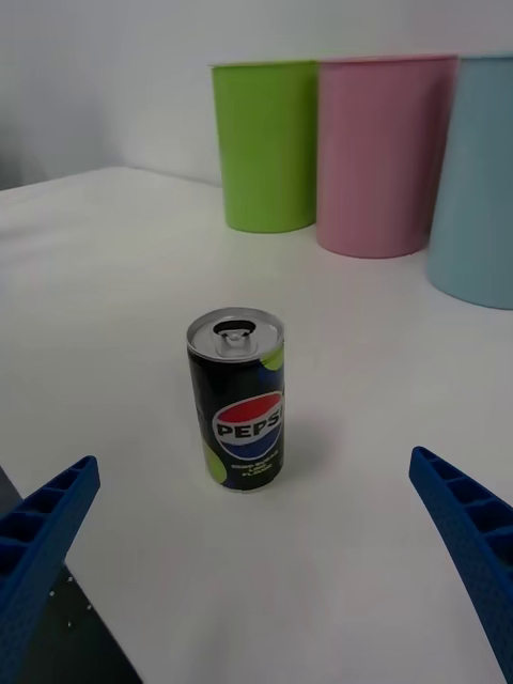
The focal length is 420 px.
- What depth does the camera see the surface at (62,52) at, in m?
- I'd say 1.057 metres.
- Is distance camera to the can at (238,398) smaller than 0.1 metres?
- nope
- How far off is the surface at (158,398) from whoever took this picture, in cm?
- Approximately 33.5 centimetres.
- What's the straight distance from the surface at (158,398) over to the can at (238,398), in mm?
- Best guess: 137 millimetres.
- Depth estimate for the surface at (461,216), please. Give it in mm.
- Somewhere near 417 millimetres.
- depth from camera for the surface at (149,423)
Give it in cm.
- Estimated at 31.2 centimetres.
